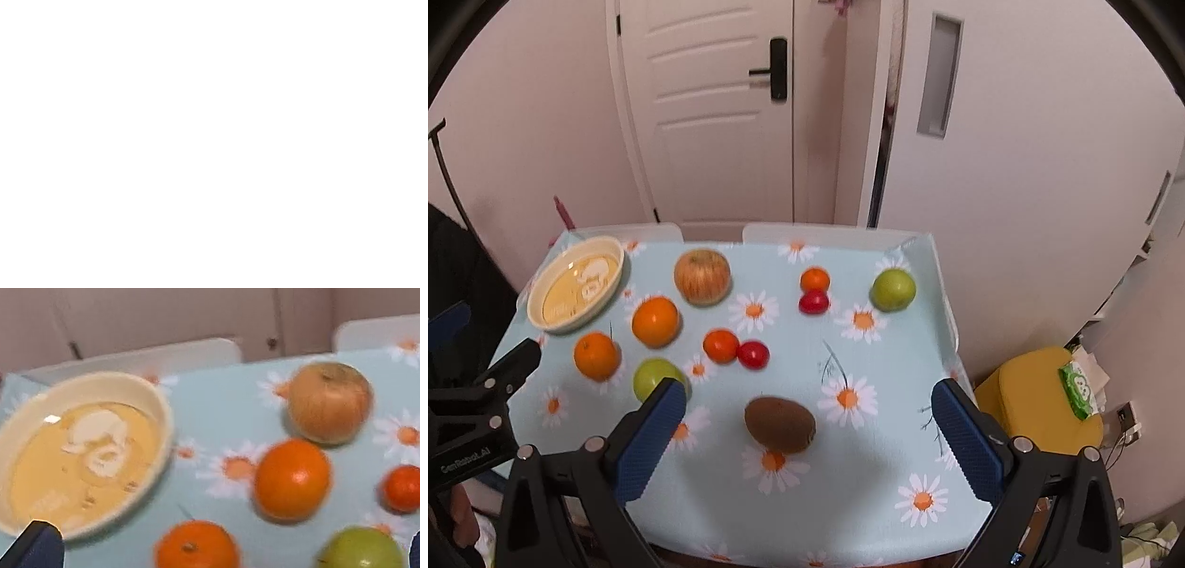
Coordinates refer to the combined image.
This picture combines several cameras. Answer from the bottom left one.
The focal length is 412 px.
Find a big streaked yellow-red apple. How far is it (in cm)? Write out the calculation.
Location: (330, 402)
Edges: (288, 403), (372, 403)
Apparent span = 372 − 288 = 84 px
Physical span ≈ 6.8 cm
Depth = focal length × physical span / apparent span = 412 × 6.8 / 84 = 33.4 cm
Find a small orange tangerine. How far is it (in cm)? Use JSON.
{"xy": [407, 488], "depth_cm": 27.3}
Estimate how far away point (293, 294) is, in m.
1.329
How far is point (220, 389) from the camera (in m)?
0.420
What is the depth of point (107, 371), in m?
0.437
